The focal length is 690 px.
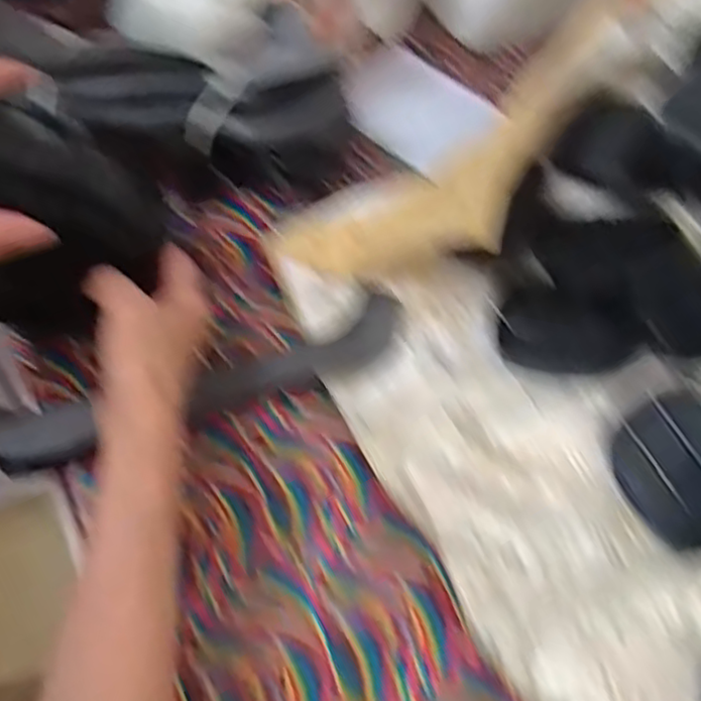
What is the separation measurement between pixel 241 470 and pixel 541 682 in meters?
0.214

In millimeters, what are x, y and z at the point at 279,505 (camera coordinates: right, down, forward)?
(-45, 99, 441)

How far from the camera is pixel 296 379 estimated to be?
1.568 ft

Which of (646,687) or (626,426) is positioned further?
(626,426)

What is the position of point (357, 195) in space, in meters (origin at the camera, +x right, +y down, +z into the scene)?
(0.006, -0.127, 0.566)

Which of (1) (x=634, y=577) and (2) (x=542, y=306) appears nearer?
(1) (x=634, y=577)

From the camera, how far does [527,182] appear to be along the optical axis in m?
0.568

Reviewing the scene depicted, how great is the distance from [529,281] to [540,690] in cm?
28.6

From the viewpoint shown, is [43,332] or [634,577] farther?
[43,332]

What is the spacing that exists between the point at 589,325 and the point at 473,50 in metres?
0.388

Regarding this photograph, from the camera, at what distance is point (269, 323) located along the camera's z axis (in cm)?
51.9

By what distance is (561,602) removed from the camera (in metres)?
0.406

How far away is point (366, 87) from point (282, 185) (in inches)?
7.19

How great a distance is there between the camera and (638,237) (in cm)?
53.9

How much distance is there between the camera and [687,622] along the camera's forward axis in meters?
0.402

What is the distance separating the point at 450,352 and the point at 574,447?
0.356ft

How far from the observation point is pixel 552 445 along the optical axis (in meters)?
0.480

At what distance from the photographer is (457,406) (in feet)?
1.600

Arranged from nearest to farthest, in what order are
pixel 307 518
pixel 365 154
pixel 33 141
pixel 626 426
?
pixel 33 141
pixel 307 518
pixel 626 426
pixel 365 154

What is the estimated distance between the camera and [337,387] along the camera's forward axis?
477 millimetres

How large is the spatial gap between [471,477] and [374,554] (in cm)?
8.4

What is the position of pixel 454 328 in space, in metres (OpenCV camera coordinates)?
(0.078, -0.016, 0.517)

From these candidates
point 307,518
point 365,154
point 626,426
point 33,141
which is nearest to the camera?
point 33,141
